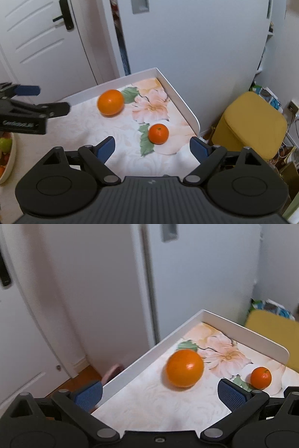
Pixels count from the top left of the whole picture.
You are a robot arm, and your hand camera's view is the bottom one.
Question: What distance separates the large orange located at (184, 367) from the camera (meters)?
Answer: The camera is 0.259m from the large orange located at (184, 367).

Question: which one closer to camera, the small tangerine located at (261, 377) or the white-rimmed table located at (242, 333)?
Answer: The small tangerine, I think.

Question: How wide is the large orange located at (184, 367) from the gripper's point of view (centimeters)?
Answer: It measures about 6.0cm.

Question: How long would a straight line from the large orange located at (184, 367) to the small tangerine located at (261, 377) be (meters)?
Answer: Around 0.123m, point to point.

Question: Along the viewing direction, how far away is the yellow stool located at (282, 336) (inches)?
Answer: 31.3in or so.

